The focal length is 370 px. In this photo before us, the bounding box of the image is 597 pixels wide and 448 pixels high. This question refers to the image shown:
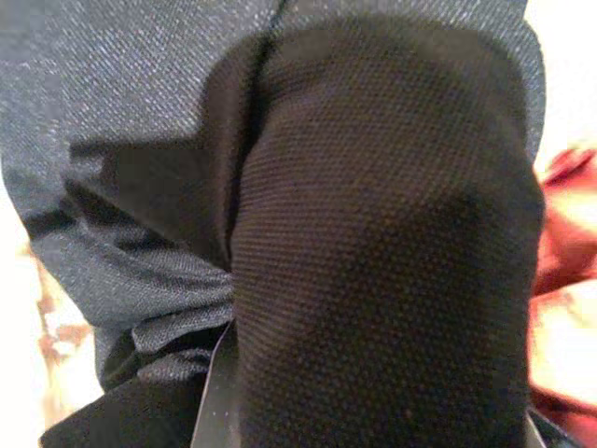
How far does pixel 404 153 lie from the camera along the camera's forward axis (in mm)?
65

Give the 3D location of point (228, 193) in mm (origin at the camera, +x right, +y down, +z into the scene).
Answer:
(-15, -8, 84)

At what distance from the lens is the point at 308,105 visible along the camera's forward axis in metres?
0.073

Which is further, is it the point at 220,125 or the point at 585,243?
the point at 585,243

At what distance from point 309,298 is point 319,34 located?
0.178 ft

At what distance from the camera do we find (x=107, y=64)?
87 millimetres

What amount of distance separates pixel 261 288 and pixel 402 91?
4.7 cm

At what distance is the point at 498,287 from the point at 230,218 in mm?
57

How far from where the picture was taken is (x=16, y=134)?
0.101m

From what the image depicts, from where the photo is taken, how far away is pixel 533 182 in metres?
0.073

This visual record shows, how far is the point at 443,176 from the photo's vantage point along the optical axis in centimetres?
6.3

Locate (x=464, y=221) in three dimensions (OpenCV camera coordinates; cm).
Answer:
(2.9, -0.1, 6.3)

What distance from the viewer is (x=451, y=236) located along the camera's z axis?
0.062 metres

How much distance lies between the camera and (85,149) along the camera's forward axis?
96mm

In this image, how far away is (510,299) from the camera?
6.5cm

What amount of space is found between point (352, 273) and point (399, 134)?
26 millimetres

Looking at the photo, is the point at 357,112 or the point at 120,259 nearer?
the point at 357,112

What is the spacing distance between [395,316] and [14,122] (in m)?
0.111

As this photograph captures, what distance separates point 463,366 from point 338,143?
1.76 inches

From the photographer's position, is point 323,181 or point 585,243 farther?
point 585,243

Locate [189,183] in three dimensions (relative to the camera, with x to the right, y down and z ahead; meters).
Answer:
(-0.026, -0.011, 0.091)
